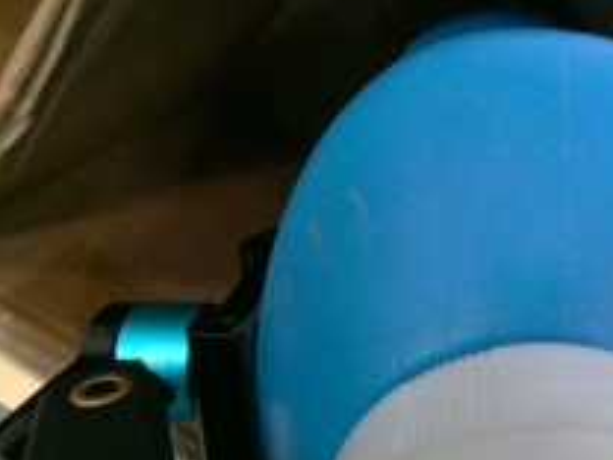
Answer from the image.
Give the depth of the box near (39, 66) relative to the camera. Not visible? Then just say "NOT_FOUND".
0.085 m
How far is the blue bulb near (523, 196) from point (257, 75)? Not visible? Then just say "NOT_FOUND".
0.188 m
